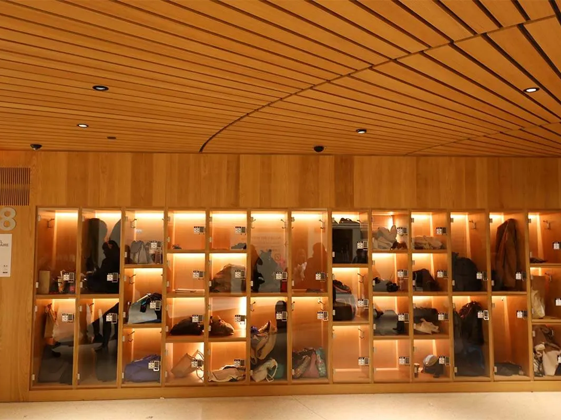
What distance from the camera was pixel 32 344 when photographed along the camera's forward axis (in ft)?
18.6

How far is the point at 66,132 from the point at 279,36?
10.1 ft

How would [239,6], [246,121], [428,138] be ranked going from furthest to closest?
[428,138]
[246,121]
[239,6]

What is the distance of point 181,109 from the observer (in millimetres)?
4088

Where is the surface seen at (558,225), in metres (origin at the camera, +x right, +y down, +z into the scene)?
(3.64, 0.20, 6.44)

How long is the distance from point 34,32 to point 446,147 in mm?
4597

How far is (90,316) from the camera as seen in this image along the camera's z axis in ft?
19.4

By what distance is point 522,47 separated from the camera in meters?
2.84

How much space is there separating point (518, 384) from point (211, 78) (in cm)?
542

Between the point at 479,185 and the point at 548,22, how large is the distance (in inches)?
160

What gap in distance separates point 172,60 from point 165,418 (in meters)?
3.73

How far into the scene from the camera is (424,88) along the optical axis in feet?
11.8

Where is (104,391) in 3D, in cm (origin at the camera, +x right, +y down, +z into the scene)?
(-209, 216, 570)

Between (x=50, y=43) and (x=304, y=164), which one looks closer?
(x=50, y=43)

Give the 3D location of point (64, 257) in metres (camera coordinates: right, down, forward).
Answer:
(-2.66, 0.59, 5.93)

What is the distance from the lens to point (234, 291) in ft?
19.8

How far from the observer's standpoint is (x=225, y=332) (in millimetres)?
5959

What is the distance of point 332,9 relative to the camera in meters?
2.41

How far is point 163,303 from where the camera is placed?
232 inches

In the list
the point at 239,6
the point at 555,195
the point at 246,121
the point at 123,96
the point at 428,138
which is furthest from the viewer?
the point at 555,195

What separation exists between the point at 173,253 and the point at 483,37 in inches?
174

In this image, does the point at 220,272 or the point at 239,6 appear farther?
the point at 220,272

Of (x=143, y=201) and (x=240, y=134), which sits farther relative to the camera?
(x=143, y=201)
